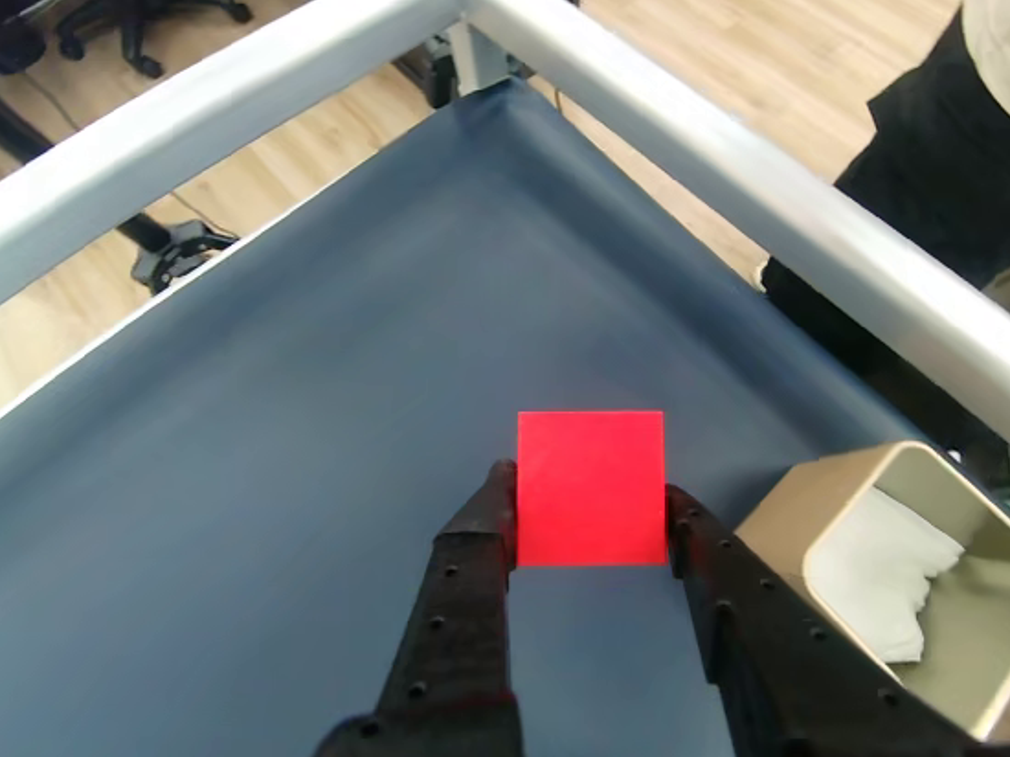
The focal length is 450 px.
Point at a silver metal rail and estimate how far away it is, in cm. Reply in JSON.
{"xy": [731, 155], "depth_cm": 20.9}
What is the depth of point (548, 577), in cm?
23.1
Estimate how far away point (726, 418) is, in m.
0.258
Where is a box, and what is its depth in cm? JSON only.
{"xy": [906, 577], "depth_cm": 20.8}
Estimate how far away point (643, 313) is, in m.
0.280
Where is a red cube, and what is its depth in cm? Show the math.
Pixel: (590, 487)
Edge pixels: (589, 410), (592, 564)
Apparent span = sqrt((592 - 589)^2 + (564 - 410)^2) = 154 px
Actual span: about 4.0 cm
Distance = focal length * actual span / apparent span = 450 * 4.0 / 154 = 11.7 cm
